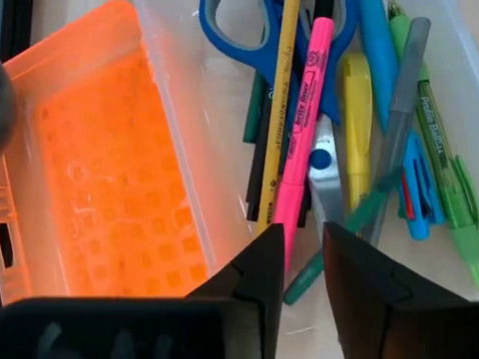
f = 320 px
With respect to the grey pen at (405, 91), the blue-handled scissors at (258, 56) is positioned to the left in the frame.
To place the pink highlighter at (300, 141) at the grey pen at (405, 91), the robot would have to move it horizontally to the right in the image.
The way the blue-handled scissors at (258, 56) must go, vertically in the frame, to land at the pink highlighter at (300, 141) is down.
